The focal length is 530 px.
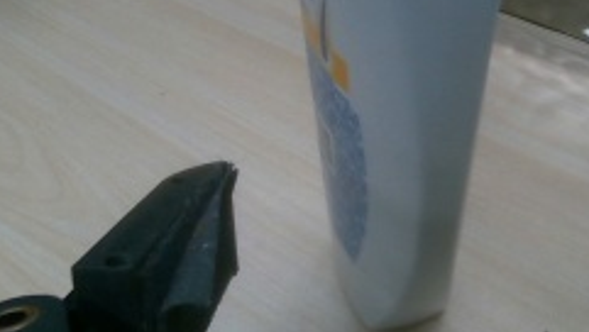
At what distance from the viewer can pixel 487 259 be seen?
7.15 inches

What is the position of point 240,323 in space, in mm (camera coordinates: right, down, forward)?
(-17, 52, 180)

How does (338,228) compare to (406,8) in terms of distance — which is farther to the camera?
(338,228)

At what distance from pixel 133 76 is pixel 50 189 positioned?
0.240 ft

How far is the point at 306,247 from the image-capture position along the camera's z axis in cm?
19.5

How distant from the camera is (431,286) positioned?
14.2 centimetres

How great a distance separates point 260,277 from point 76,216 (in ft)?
0.263

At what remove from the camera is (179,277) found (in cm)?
7.9

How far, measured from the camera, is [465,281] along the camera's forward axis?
0.581 ft

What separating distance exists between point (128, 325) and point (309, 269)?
0.124m

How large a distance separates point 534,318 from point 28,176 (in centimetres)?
20.6

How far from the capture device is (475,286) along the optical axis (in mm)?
175

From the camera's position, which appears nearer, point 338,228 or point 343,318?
point 338,228

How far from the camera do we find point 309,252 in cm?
19.4

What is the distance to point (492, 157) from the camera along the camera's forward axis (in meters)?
0.213

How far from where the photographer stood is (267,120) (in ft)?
0.803

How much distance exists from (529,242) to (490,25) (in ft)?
0.410

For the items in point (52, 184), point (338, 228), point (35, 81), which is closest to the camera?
point (338, 228)

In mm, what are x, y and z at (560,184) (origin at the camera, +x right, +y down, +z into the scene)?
(106, 7, 199)

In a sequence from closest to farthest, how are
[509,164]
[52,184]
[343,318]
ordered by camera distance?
1. [343,318]
2. [509,164]
3. [52,184]

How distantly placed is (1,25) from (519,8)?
0.948ft

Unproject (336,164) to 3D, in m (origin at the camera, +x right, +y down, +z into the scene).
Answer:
(0.010, 0.000, 0.125)

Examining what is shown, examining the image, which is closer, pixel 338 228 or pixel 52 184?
pixel 338 228
